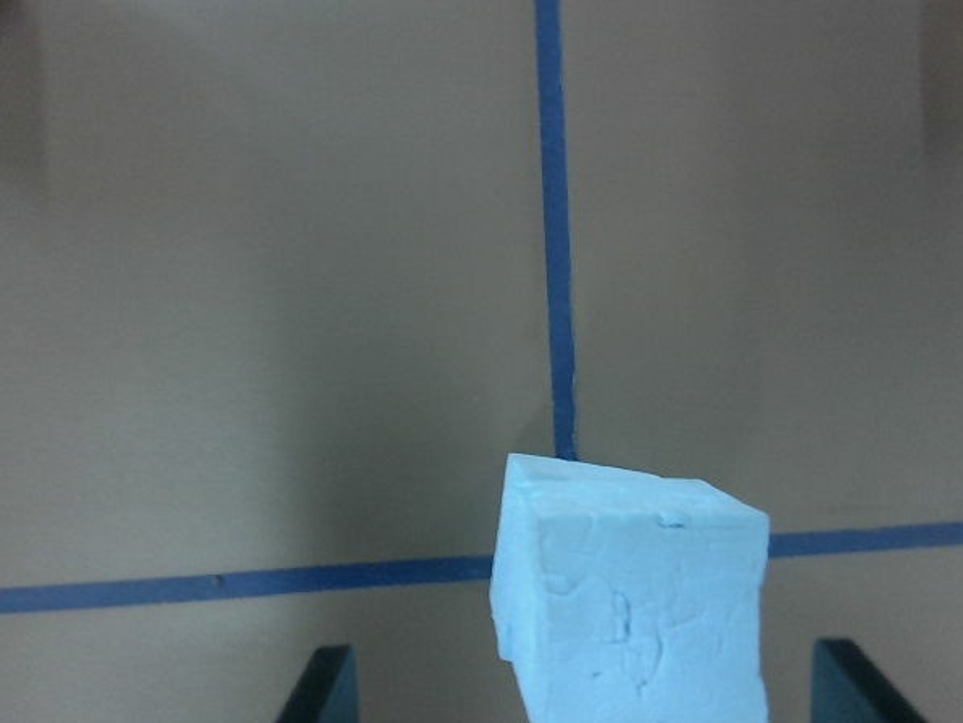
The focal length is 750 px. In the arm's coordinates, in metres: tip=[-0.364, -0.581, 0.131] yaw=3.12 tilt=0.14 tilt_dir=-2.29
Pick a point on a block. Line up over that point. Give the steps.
Block: pixel (629, 572)
Going straight down, the gripper lands at: (562, 621)
Gap right in the image ≈ 0.017 m
Gap up in the image ≈ 0.011 m
Image right, in the arm's axes = (cos(yaw), sin(yaw)) = (cos(3.12), sin(3.12)) = (-1.000, 0.022)
Image up, in the arm's axes = (-sin(yaw), cos(yaw)) = (-0.022, -1.000)
Move = gap right · image right + gap up · image up = 0.017 · (-1.000, 0.022) + 0.011 · (-0.022, -1.000) = (-0.017, -0.011) m
Goal = tip + move = (-0.364, -0.581) + (-0.017, -0.011) = (-0.381, -0.592) m
Length of the move = √((-0.017)² + (-0.011)²) = 0.02025 m
Lined up to begin with (within 0.02 m)? 0.02025 ≥ 0.02, so no
